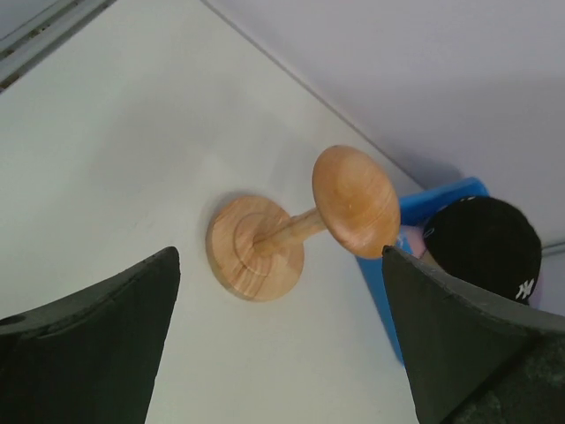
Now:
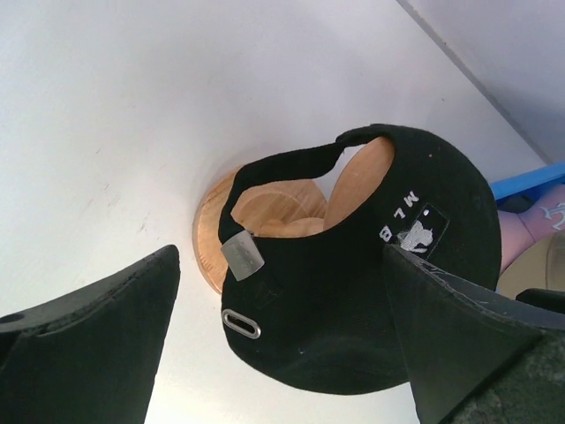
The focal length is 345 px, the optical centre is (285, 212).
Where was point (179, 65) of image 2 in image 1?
[186, 137]
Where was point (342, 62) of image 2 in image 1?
[289, 134]
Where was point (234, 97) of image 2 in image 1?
[223, 157]
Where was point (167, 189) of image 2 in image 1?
[186, 216]
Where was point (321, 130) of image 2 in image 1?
[282, 177]
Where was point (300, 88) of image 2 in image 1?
[264, 151]
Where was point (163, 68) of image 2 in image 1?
[176, 139]
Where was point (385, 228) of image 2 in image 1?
moved
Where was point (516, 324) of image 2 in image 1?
on the gripper
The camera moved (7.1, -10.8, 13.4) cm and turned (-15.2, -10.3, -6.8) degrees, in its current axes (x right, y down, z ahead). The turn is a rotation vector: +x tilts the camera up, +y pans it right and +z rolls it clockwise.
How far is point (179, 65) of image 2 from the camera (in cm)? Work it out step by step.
Same point in image 1: (186, 137)
Lens distortion: small
Corrected for the turn = (186, 137) rotated by (15.2, 10.3, 6.8) degrees = (260, 28)
Disparity in x = 260 − 179 = 81 px
Pixels from centre = 260 − 285 = -25 px
Depth = (focal length × move right − pixels from centre × move ahead) ÷ disparity = (345 × 7.1 − (-25) × 13.4) ÷ 81 = (2449.5 − (-335)) ÷ 81 = 2784.5 ÷ 81 = 34.4 cm
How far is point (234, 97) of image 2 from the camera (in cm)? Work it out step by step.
Same point in image 1: (223, 157)
Lens distortion: small
Corrected for the turn = (223, 157) rotated by (15.2, 10.3, 6.8) degrees = (296, 54)
Disparity in x = 296 − 234 = 62 px
Pixels from centre = 296 − 285 = 11 px
Depth = (focal length × move right − pixels from centre × move ahead) ÷ disparity = (345 × 7.1 − 11 × 13.4) ÷ 62 = (2449.5 − 147.4) ÷ 62 = 2302.1 ÷ 62 = 37.1 cm
